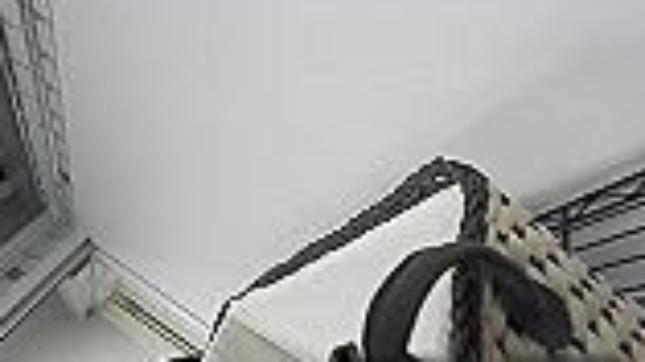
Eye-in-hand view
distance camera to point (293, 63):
0.476 metres
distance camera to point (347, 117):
0.495 metres
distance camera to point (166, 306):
1.461 metres
